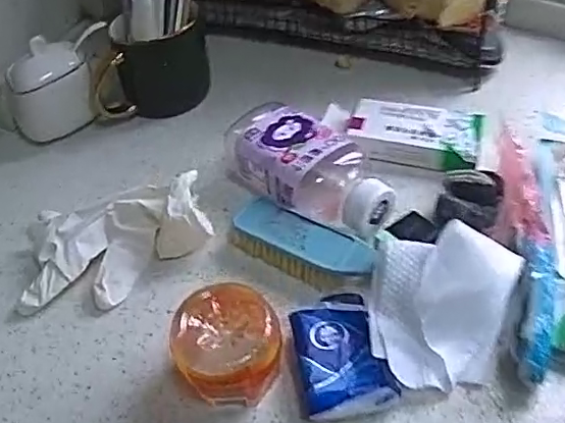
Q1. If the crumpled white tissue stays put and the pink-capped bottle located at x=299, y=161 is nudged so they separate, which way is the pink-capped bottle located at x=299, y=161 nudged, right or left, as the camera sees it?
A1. Left.

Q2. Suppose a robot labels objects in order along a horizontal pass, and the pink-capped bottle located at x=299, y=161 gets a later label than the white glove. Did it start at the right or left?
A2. Left.

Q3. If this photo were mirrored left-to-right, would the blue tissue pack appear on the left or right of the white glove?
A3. Left.

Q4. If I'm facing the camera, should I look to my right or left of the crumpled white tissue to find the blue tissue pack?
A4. Right.

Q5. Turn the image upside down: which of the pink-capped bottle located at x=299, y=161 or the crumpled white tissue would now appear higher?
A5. The crumpled white tissue.

